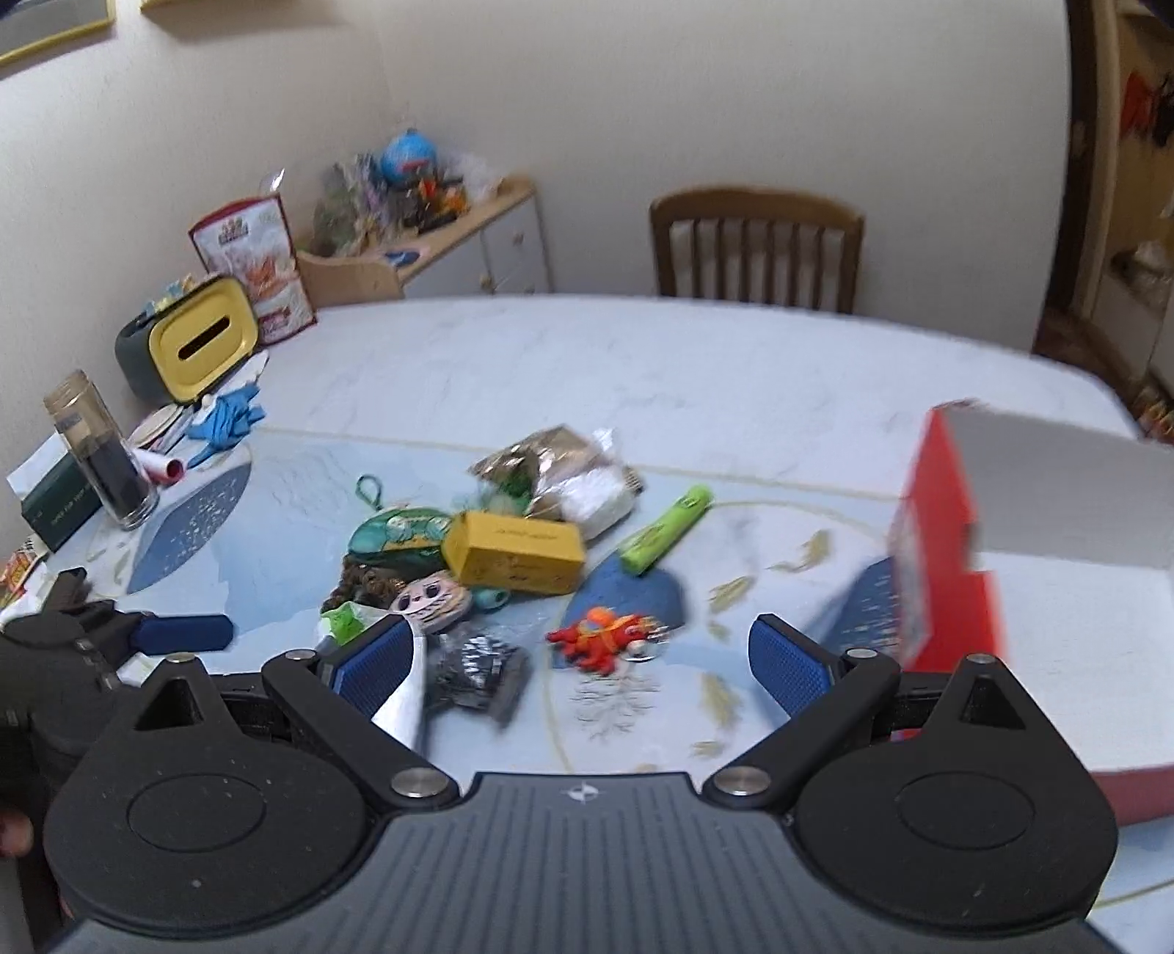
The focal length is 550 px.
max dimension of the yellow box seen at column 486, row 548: 84 mm
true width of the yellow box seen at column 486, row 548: 42 mm
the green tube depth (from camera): 340 mm
